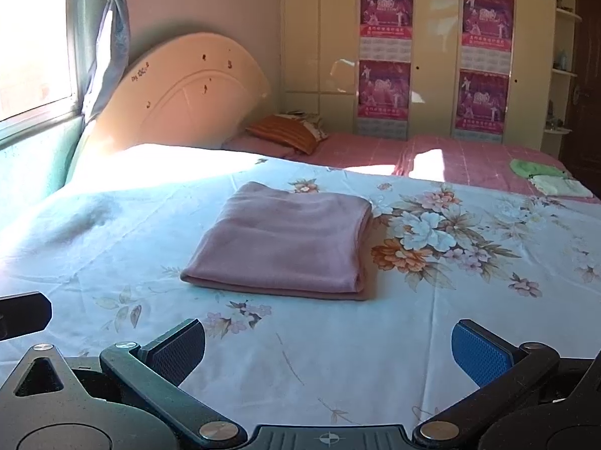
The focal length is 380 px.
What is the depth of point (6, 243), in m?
0.492
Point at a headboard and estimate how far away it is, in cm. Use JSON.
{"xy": [197, 87], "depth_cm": 159.8}
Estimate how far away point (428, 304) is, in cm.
45.7
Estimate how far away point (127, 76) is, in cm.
113.3
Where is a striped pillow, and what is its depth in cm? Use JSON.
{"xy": [283, 130], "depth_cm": 204.1}
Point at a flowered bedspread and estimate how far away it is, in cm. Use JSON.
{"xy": [577, 278], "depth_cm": 49.6}
